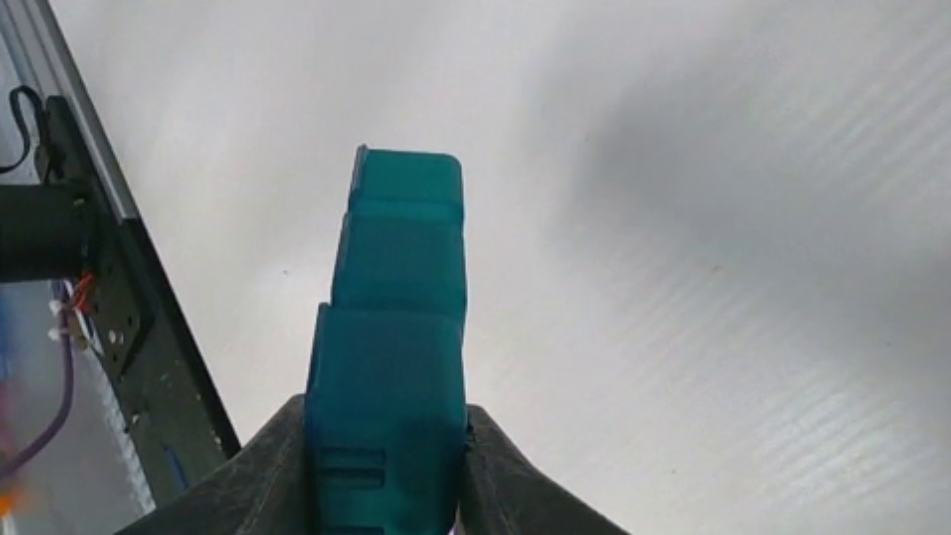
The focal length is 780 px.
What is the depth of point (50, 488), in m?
0.670
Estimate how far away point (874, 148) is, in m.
0.166
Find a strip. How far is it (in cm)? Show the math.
Position in the image: (388, 343)
Endpoints: (311, 356), (462, 356)
Apparent span = 462 - 311 = 151 px
Real span: about 2.3 cm
Depth = focal length * real span / apparent span = 780 * 2.3 / 151 = 11.9 cm
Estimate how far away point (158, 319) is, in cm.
45.9
